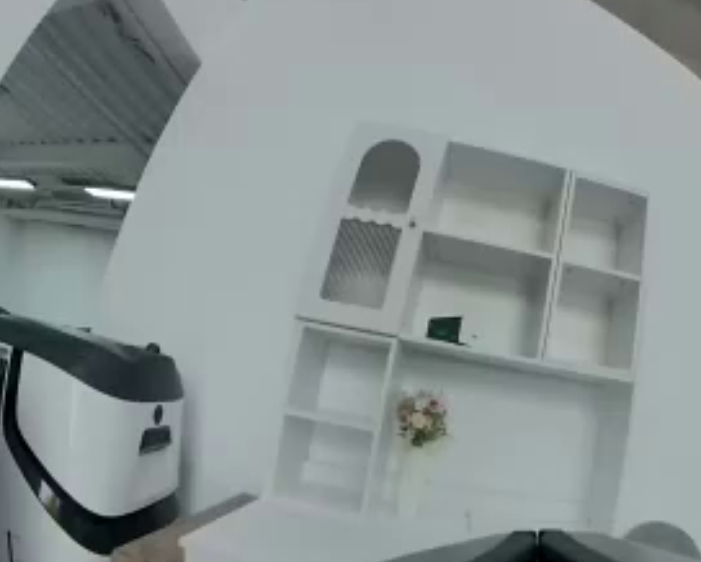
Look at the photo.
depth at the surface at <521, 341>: 1.20 m
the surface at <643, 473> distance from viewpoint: 0.94 m
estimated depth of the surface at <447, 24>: 1.70 m
